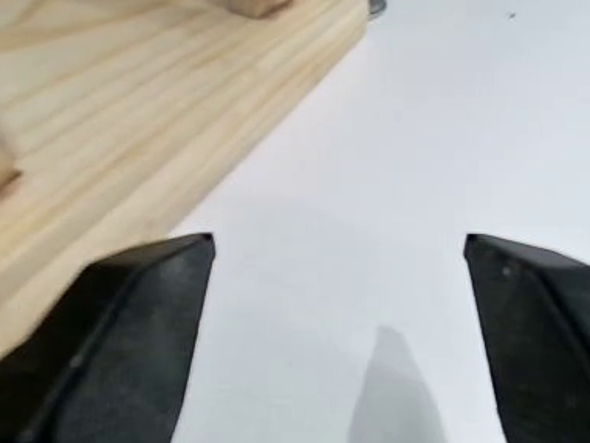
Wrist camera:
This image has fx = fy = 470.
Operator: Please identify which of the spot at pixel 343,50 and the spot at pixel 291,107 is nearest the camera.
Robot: The spot at pixel 291,107
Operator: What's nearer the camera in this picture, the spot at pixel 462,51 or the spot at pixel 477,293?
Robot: The spot at pixel 477,293
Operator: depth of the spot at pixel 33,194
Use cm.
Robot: 11.4 cm
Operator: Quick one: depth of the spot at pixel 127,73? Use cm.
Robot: 15.8 cm
